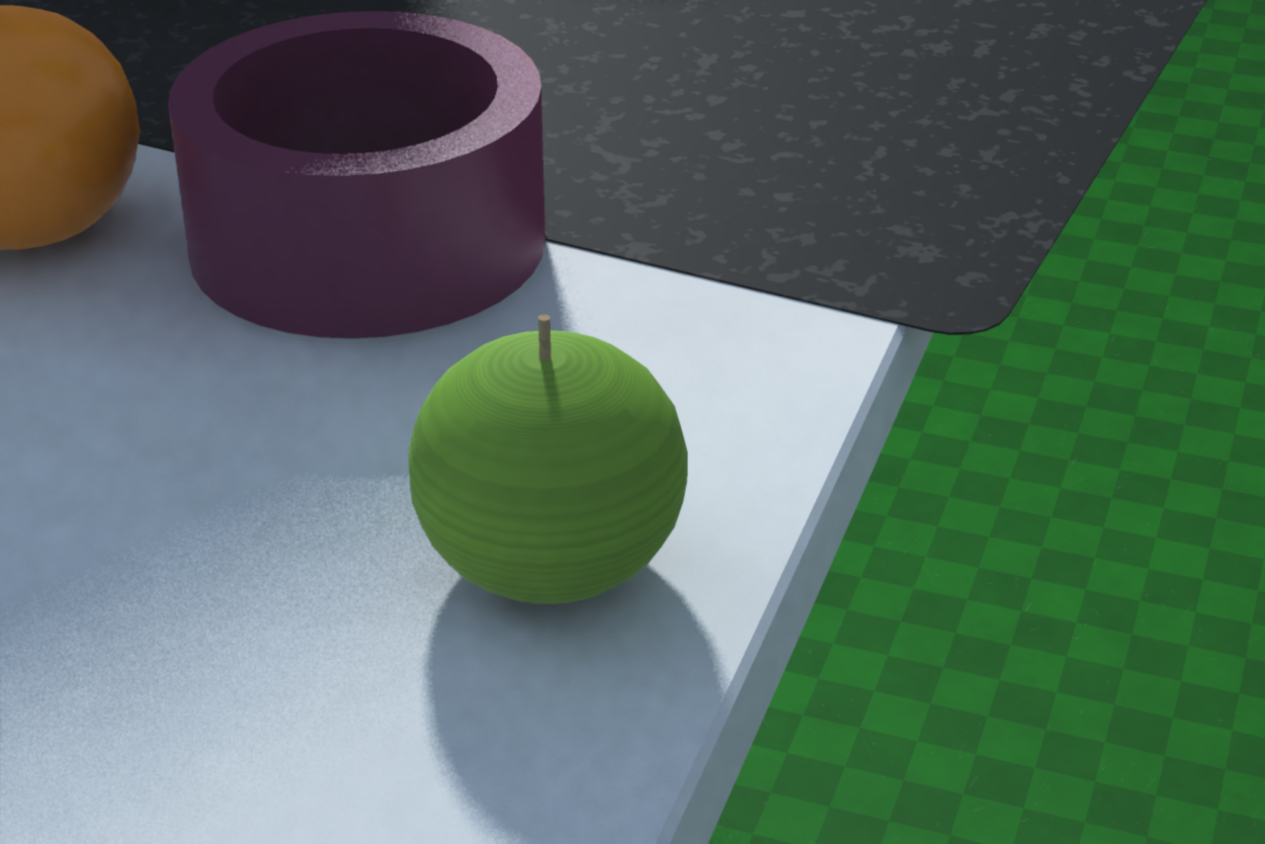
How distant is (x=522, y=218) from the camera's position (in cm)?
59.4

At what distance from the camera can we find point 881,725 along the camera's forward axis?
1.665 m

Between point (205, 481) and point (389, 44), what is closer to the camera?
point (205, 481)

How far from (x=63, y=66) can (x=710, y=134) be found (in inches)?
7.68

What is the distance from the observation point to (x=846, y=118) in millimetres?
686

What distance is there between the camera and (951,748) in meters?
1.644

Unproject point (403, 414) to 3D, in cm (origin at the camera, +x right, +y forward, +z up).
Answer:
(-5.7, 55.4, 0.2)

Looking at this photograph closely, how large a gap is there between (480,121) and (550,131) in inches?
3.98

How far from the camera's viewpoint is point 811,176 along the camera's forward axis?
2.149 feet

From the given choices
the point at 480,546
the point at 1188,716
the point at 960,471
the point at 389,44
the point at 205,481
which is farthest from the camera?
the point at 960,471

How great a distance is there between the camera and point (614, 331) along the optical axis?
0.586 m

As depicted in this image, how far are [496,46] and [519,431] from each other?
190mm

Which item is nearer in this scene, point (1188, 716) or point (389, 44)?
point (389, 44)

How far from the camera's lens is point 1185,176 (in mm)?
2376

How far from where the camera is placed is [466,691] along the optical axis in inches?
18.46

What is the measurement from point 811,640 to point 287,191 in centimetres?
123.0

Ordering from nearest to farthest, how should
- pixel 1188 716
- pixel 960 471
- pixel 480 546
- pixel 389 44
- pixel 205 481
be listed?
pixel 480 546 → pixel 205 481 → pixel 389 44 → pixel 1188 716 → pixel 960 471

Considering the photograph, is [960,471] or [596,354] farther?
[960,471]

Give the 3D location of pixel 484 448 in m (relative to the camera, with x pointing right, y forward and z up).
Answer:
(-0.031, 0.460, -0.005)

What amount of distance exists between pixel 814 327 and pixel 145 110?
23.6cm

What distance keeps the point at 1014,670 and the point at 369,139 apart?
1.165 meters

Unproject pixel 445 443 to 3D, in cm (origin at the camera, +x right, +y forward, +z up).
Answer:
(-3.9, 46.6, -0.4)

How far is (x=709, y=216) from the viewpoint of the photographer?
0.635 m
